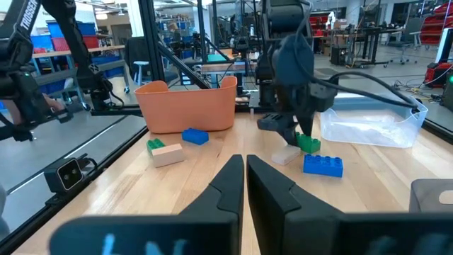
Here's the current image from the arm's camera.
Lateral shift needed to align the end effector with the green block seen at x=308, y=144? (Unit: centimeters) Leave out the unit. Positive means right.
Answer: 16.0
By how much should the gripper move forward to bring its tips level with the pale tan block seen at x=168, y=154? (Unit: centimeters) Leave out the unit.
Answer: 31.8
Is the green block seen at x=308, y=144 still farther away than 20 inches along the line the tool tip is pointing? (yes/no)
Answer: no
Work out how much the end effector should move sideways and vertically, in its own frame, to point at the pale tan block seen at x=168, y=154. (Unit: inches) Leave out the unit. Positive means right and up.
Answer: [-4.9, -6.4]
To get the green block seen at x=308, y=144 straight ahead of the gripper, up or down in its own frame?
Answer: down
